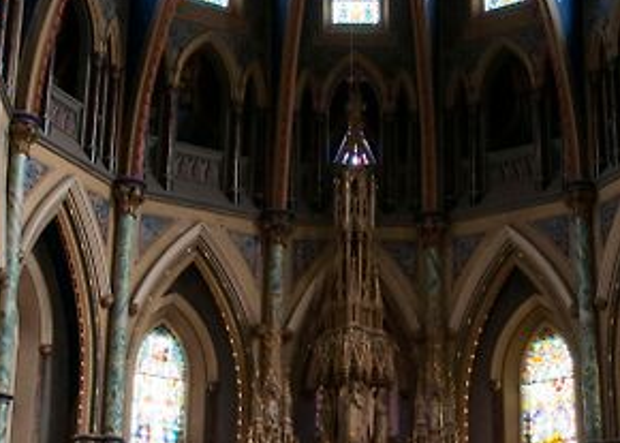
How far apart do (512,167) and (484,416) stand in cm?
481

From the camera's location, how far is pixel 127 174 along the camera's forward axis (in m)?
31.0

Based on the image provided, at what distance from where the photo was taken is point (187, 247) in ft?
105

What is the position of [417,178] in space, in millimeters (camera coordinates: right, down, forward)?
(2117, -837, 33449)

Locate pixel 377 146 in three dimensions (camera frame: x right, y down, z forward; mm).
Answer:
(1341, -1487, 33974)

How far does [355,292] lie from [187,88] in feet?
19.1

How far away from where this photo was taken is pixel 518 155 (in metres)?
32.9

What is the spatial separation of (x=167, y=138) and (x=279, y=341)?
4.46 meters

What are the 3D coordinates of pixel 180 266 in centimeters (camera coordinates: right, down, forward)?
(-241, 84, 3187)

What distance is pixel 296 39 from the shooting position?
33160 millimetres

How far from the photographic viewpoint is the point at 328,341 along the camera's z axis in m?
30.4

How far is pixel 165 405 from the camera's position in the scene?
31827 millimetres

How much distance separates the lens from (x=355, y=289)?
30538 millimetres

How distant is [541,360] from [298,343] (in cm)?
462

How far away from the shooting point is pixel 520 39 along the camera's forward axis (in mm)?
33291

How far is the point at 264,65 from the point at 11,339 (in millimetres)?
9262

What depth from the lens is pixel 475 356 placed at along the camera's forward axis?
3225cm

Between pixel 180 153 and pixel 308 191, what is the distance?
2.63 metres
